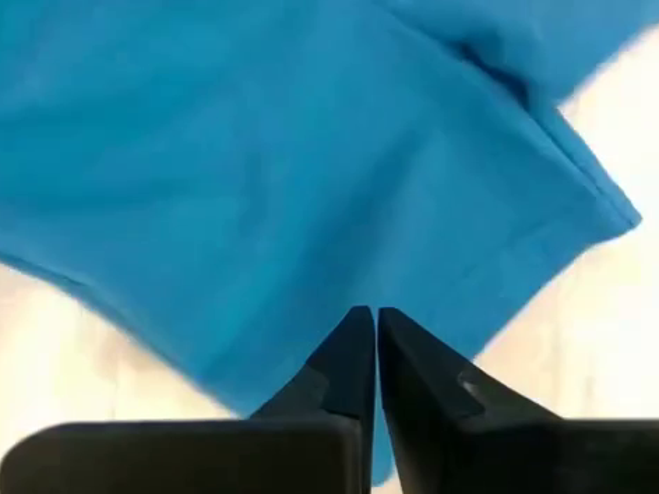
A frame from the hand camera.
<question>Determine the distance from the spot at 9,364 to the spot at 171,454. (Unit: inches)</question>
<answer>6.3 in</answer>
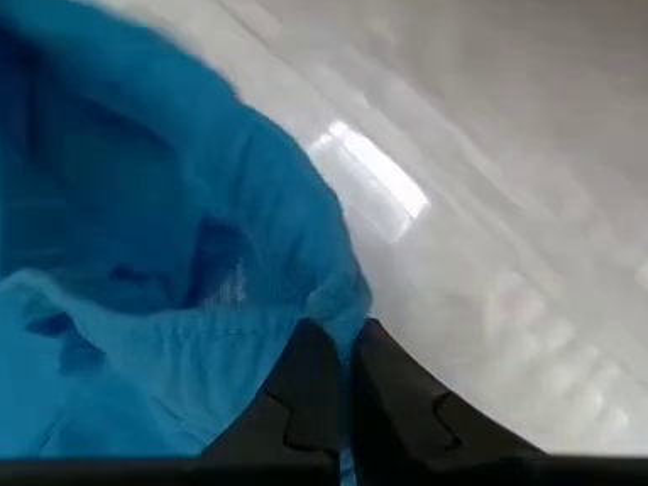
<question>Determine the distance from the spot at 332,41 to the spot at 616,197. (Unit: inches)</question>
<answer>5.3 in</answer>
